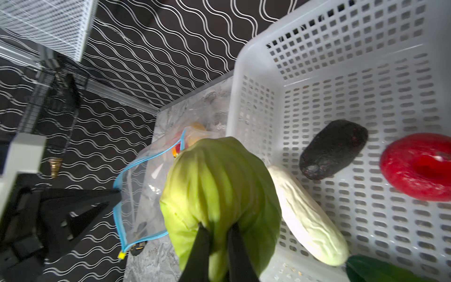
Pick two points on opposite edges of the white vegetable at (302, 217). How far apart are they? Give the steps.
Real size ≈ 4.6 cm
Edge pixels: (289, 228), (318, 205)
Apparent size = √((318 − 289)² + (228 − 205)²) = 37 px
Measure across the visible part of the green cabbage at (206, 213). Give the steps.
Real size ≈ 7.0 cm
Edge pixels: (165, 225), (276, 194)
Apparent size = √((276 − 165)² + (225 − 194)²) = 115 px
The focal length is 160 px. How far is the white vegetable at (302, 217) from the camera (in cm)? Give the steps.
Depth = focal length × real size / apparent size = 160 × 4.6 / 37 = 19.9 cm
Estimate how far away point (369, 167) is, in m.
0.199
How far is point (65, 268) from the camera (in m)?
0.546
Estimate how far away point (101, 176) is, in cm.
64.8
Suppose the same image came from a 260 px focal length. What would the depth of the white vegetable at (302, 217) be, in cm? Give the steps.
Depth = focal length × real size / apparent size = 260 × 4.6 / 37 = 32.3 cm
